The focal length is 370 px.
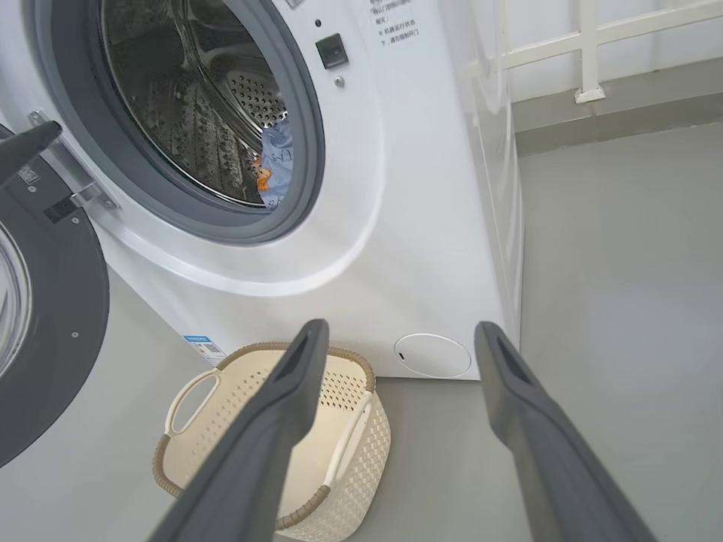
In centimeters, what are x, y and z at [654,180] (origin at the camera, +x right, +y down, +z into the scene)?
(61.3, -19.0, 72.0)

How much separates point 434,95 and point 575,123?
2.397 ft

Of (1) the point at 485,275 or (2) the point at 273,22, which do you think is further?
(1) the point at 485,275

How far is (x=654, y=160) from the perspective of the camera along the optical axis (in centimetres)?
77.5

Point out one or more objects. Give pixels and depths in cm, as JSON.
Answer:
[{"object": "washing machine", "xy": [398, 226], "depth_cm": 37.1}]

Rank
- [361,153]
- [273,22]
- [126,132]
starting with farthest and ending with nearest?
[126,132], [361,153], [273,22]

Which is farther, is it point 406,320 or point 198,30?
point 198,30

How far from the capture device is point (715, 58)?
824mm

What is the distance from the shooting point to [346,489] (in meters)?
0.387

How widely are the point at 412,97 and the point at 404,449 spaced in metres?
0.427

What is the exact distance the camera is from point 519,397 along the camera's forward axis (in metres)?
0.072

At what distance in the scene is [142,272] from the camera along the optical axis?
23.27 inches

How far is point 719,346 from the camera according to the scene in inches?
16.58

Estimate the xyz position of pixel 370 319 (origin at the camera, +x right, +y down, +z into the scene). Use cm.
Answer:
(1.2, 6.3, 48.6)

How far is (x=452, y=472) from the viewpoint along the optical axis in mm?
444

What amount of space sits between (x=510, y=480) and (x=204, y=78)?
76.7cm

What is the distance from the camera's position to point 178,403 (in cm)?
52.5

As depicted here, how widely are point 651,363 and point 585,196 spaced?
44.3 cm
